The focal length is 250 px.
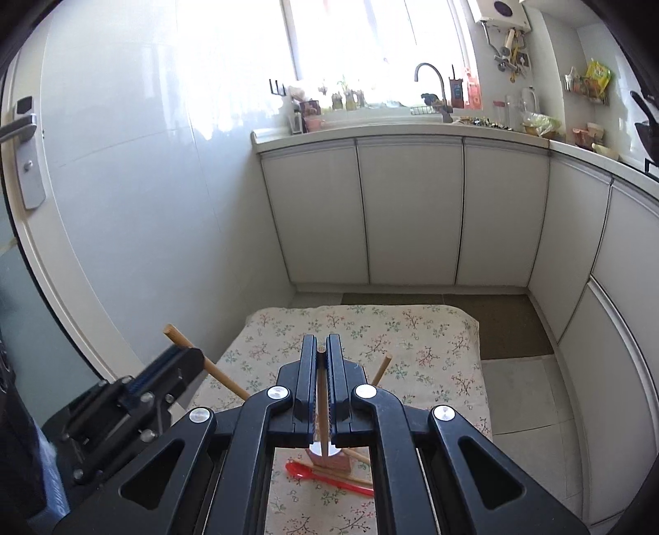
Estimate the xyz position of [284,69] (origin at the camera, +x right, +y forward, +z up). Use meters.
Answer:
(-0.212, 1.077, 1.204)

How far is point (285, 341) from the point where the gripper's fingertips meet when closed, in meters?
0.52

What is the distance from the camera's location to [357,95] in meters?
1.18

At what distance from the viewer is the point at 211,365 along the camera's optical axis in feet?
0.47

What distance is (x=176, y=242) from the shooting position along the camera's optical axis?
1.958ft

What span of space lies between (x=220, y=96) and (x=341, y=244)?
0.78 meters

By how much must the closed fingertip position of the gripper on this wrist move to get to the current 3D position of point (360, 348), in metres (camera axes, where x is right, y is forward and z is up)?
(0.090, 0.444, -0.128)

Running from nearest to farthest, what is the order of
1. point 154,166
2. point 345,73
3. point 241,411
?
1. point 241,411
2. point 154,166
3. point 345,73

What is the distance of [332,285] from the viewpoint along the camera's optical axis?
4.119 ft

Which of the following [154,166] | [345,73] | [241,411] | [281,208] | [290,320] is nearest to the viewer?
[241,411]

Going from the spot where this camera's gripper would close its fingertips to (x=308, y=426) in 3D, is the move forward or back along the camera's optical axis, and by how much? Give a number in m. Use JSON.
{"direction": "back", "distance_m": 0.063}

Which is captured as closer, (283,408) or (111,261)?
(283,408)

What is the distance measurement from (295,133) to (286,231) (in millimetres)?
551

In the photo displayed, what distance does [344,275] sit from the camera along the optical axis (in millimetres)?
1184

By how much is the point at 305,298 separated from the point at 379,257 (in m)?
0.46

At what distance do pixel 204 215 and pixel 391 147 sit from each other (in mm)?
679

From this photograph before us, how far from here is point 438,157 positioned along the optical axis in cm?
77.6

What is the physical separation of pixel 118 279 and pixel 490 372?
1.17 metres

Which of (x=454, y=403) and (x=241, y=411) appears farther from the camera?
(x=454, y=403)

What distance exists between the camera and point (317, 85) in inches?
47.04

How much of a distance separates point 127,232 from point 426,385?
28.72 inches

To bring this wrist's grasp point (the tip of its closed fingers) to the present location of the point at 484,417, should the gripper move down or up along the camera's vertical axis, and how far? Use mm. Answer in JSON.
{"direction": "down", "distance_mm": 232}

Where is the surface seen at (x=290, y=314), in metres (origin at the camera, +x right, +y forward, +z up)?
(-0.088, 0.708, -0.103)

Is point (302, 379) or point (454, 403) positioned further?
point (454, 403)

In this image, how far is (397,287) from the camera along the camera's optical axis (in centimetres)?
115.8

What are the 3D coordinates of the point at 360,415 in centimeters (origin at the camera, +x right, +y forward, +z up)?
(1.2, 7.1, -4.4)

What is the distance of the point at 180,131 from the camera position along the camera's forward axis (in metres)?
0.54
